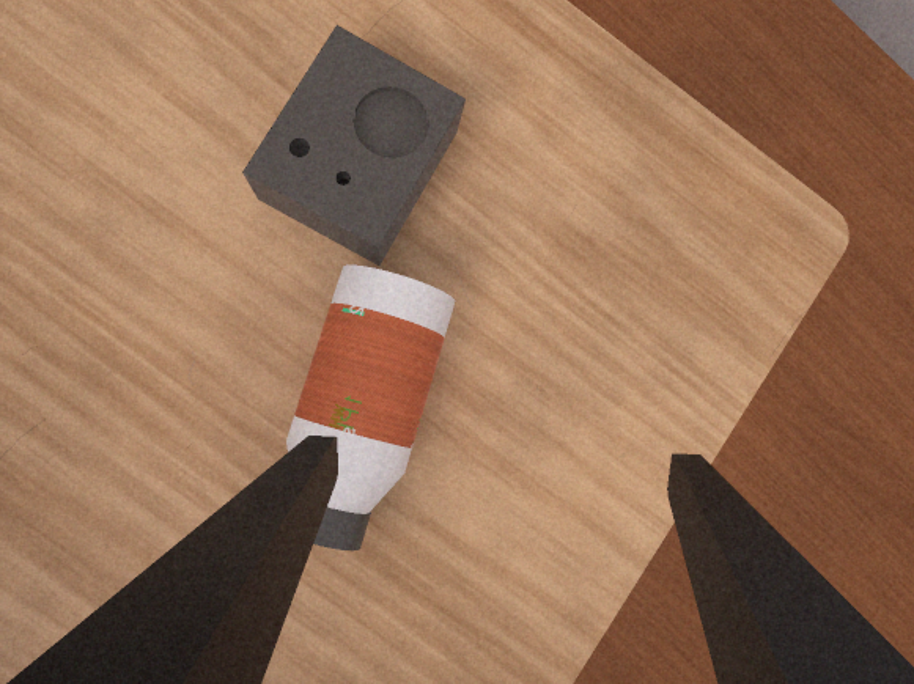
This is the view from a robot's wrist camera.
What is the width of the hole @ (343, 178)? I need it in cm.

0.5 cm

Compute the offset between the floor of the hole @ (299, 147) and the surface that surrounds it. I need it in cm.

0.7 cm

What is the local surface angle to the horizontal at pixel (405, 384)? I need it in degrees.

35 deg

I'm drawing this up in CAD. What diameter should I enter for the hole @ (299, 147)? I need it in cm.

0.7 cm

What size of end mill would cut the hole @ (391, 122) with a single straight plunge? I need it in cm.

2.8 cm

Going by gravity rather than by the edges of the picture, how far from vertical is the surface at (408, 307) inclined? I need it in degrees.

75 deg

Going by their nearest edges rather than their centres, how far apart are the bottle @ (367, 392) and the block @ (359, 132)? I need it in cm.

0.9 cm

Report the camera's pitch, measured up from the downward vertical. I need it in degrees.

8 deg

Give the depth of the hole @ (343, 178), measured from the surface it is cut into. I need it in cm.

1.0 cm

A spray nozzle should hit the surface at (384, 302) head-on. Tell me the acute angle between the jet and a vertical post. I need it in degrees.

7 deg

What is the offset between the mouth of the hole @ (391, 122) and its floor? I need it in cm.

0.4 cm

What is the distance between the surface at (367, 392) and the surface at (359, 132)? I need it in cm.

10.0 cm

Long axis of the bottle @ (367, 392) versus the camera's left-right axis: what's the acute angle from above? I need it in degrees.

74 deg

